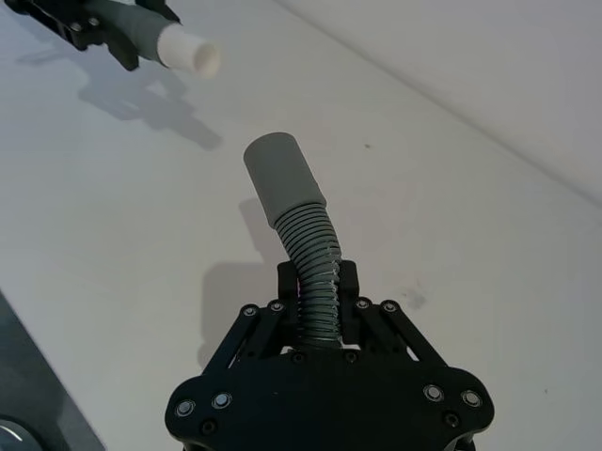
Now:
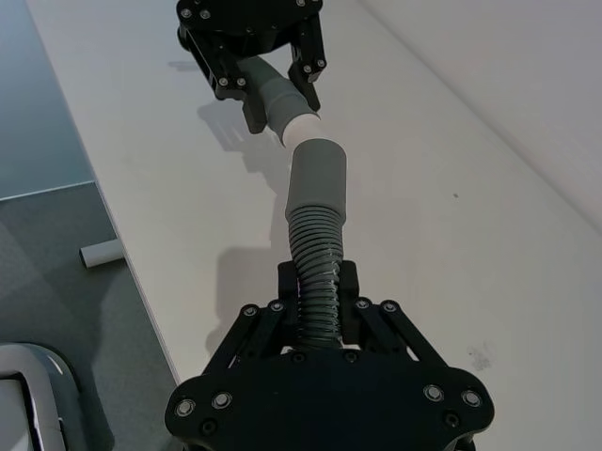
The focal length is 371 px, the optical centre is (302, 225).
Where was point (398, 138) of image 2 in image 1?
[301, 100]
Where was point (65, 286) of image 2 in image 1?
[8, 346]
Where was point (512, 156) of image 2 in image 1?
[417, 98]
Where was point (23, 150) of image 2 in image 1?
out of view
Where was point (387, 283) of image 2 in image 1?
hidden
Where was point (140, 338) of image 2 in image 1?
hidden
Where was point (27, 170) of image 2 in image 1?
out of view
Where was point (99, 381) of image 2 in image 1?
[69, 435]
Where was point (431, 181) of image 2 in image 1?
[340, 135]
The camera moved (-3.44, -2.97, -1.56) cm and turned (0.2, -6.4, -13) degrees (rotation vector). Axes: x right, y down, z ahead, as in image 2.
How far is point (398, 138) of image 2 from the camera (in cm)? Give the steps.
In image 1: (301, 100)
Lens distortion: small
Without the rotation = (301, 100) rotated by (-0.2, 6.4, 13) degrees = (371, 108)
Shift in y = 108 - 138 = -30 px
Pixels from centre = 108 - 225 = -117 px
Depth = (focal length · move down - pixels from centre · move ahead) / shift = (371 · (-2.97) - (-117) · (-1.56)) / (-30) = (-1101.87 - 182.52) / (-30) = -1284.39 / (-30) = 42.8 cm
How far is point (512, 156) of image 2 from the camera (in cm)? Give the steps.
In image 1: (417, 98)
Lens distortion: small
Without the rotation = (417, 98) rotated by (-0.2, 6.4, 13) degrees = (491, 129)
Shift in y = 129 - 156 = -27 px
Pixels from centre = 129 - 225 = -96 px
Depth = (focal length · move down - pixels from centre · move ahead) / shift = (371 · (-2.97) - (-96) · (-1.56)) / (-27) = (-1101.87 - 149.76) / (-27) = -1251.63 / (-27) = 46.4 cm
